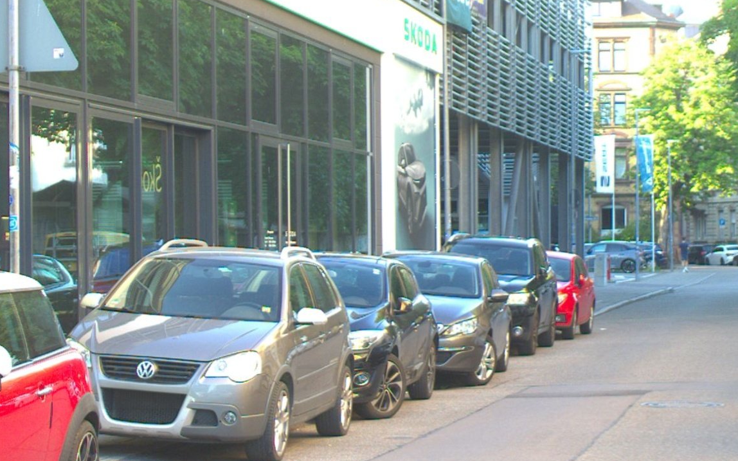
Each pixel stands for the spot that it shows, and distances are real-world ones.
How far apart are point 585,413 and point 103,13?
26.8 meters

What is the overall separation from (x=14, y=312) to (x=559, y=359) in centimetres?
1943

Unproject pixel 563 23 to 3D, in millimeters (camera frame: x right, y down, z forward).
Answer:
(5653, -5970, 64165)

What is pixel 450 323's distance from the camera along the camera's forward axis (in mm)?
24417

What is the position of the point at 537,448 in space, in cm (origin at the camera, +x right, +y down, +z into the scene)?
(128, 165, 1679)

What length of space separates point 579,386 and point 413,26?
49.6 feet

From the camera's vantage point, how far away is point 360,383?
18.2m

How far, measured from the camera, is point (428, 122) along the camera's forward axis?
134ft

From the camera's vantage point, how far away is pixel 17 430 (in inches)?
414

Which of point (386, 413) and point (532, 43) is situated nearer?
point (386, 413)

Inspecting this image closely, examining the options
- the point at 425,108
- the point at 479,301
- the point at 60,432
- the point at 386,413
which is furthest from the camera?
the point at 425,108

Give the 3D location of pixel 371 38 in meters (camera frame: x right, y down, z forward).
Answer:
(0.05, -3.15, 36.48)

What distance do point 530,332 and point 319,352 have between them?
14.9 metres

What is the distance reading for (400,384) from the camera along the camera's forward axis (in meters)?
20.2

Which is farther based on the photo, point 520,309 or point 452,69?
point 452,69

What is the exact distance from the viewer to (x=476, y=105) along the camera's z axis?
51.5 m

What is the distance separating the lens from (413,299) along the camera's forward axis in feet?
68.4

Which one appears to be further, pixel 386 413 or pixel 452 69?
pixel 452 69

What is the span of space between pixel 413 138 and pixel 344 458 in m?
23.1

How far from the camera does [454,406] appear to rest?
850 inches

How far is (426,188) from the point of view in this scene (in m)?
40.8

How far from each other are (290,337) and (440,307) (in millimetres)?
6523

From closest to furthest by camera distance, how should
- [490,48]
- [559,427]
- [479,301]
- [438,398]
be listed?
[559,427] → [438,398] → [479,301] → [490,48]
